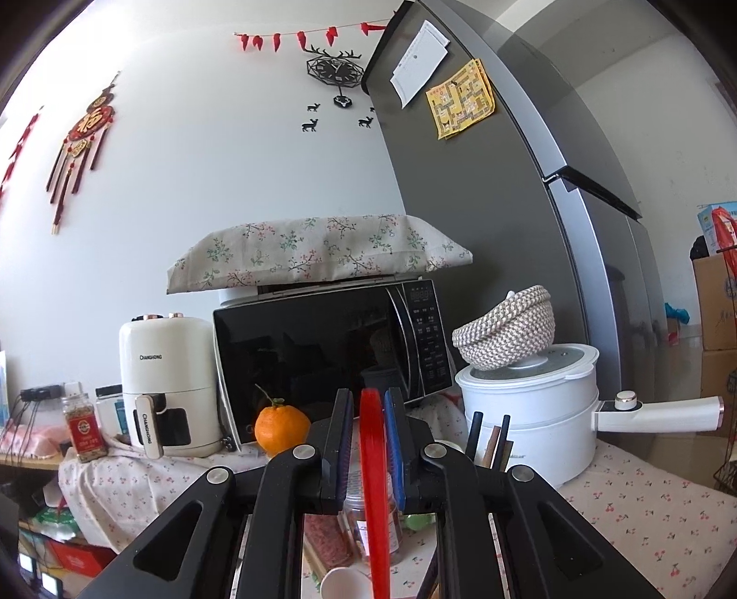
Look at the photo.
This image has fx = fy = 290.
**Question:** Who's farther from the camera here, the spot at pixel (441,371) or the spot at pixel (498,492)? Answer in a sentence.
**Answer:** Of the spot at pixel (441,371) and the spot at pixel (498,492), the one with the larger depth is the spot at pixel (441,371).

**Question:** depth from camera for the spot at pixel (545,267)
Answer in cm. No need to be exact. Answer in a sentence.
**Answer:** Measured from the camera, the spot at pixel (545,267) is 51 centimeters away.

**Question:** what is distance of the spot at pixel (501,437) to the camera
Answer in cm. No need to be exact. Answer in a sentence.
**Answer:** From the lens, the spot at pixel (501,437) is about 12 centimeters away.

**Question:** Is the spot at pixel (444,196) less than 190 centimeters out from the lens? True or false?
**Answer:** true

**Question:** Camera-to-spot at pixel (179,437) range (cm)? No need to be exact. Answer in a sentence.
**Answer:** From the viewpoint of this photo, the spot at pixel (179,437) is 41 centimeters away.

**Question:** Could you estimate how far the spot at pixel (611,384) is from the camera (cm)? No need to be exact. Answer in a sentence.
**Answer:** Seen from the camera, the spot at pixel (611,384) lies at a depth of 37 centimeters.

